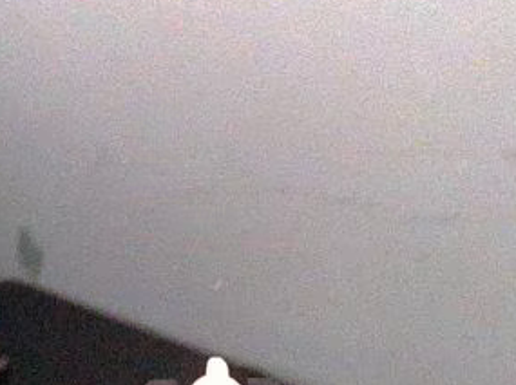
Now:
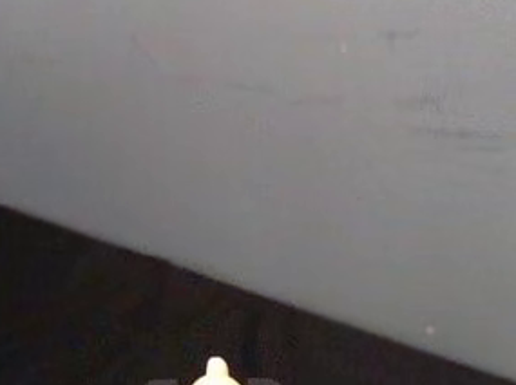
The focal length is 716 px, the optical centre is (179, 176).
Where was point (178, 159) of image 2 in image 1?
[273, 270]
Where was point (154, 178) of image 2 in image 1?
[247, 287]
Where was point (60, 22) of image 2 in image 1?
[146, 129]
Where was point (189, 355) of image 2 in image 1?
out of view
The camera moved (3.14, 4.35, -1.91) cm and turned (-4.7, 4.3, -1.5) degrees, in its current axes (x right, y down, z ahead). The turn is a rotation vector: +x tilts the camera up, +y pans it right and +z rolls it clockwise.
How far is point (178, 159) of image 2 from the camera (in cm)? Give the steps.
In image 1: (273, 270)
Lens distortion: small
With the camera's turn undone = (273, 270) rotated by (4.7, -4.3, 1.5) degrees = (217, 212)
Parallax in y = 212 - 159 = 53 px
Pixels from centre = 212 - 176 = 36 px
Depth = (focal length * move down - pixels from centre * move ahead) / parallax = (716 * 4.35 - 36 * (-1.91)) / 53 = (3114.6 - (-68.76)) / 53 = 3183.36 / 53 = 60.1 cm
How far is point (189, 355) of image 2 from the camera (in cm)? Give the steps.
In image 1: out of view, so can't triangulate
Estimated depth: about 51.9 cm
